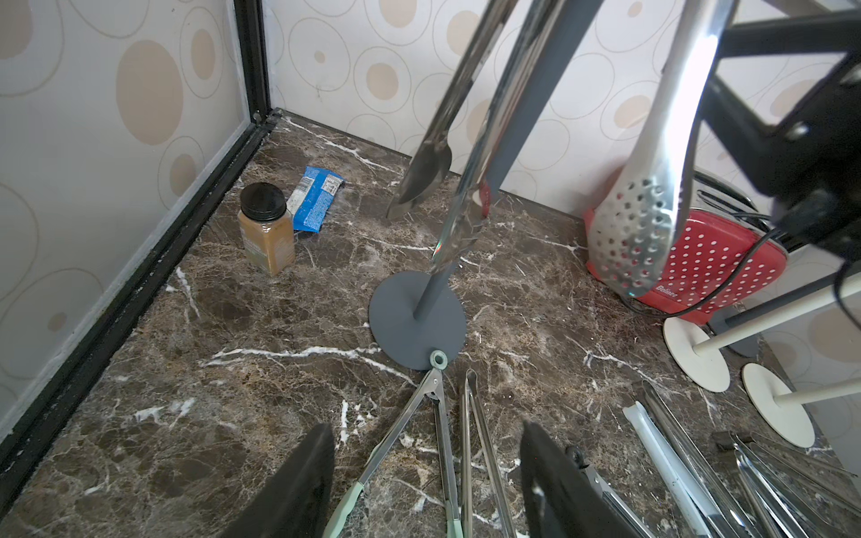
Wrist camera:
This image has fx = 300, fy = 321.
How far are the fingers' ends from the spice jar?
11.4 inches
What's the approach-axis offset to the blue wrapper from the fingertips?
15.3 inches
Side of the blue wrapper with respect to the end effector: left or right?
left
